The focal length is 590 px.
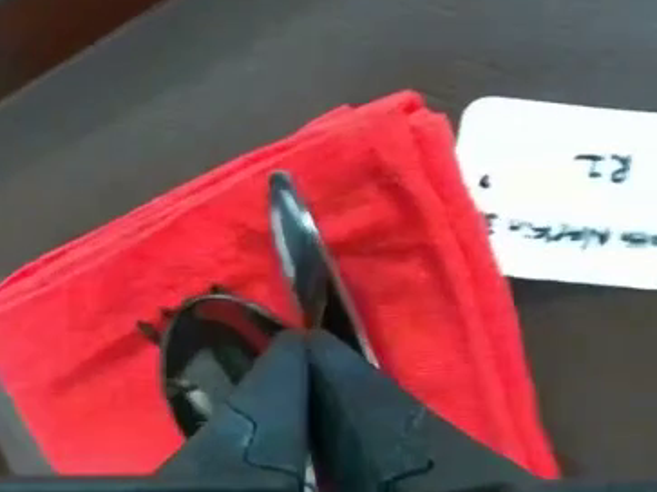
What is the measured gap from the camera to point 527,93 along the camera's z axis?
0.13m

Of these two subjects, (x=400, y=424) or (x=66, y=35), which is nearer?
(x=400, y=424)

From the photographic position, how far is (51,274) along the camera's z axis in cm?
13.1

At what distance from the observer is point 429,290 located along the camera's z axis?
0.12 metres

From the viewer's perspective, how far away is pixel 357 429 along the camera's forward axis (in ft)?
0.23

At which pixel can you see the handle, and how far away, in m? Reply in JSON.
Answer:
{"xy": [306, 313], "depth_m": 0.123}

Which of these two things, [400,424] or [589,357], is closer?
[400,424]

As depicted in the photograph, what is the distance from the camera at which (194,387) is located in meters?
0.13

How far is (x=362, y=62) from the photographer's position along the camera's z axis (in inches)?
5.14

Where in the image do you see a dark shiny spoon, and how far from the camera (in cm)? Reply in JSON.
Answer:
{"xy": [290, 239], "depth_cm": 12.2}

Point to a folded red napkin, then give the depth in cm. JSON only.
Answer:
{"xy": [91, 308], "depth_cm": 13.2}

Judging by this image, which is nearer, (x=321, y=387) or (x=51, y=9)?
(x=321, y=387)

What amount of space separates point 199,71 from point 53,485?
118 mm

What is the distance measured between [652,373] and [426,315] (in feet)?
0.17

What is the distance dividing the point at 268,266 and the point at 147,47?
6.0cm

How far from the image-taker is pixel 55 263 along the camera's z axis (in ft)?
0.44

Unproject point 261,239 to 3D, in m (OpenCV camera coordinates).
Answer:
(-0.015, -0.001, 0.128)

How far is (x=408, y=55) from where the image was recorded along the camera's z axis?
129 mm

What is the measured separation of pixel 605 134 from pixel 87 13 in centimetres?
11.4

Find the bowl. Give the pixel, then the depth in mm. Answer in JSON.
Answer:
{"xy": [201, 344], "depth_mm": 129}

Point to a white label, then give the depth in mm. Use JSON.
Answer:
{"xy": [601, 192], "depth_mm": 125}

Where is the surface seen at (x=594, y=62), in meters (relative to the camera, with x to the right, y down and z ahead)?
(0.053, -0.037, 0.124)
